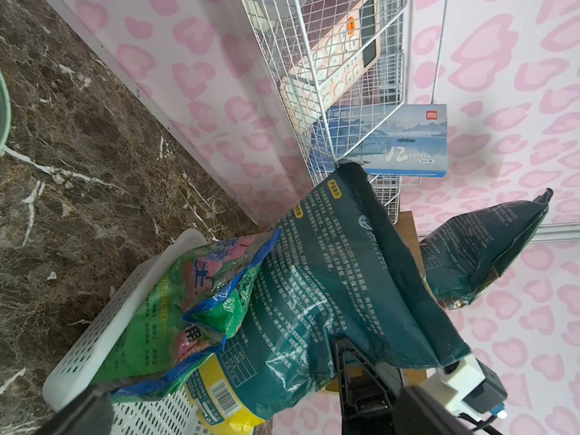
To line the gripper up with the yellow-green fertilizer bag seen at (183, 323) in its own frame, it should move 0.069 m to the left and 0.125 m down.
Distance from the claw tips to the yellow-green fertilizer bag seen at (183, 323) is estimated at 0.219 m.
